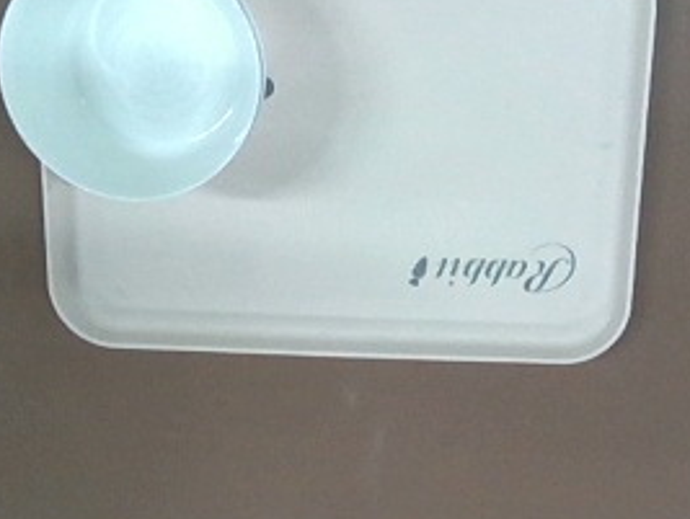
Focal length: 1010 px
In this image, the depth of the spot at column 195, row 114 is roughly 19.7 in.
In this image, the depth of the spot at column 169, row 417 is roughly 22.3 in.
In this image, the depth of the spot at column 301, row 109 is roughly 20.0 in.
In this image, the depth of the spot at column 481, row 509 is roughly 22.3 in.
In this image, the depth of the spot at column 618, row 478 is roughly 21.8 in.
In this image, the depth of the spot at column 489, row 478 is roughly 22.1 in.
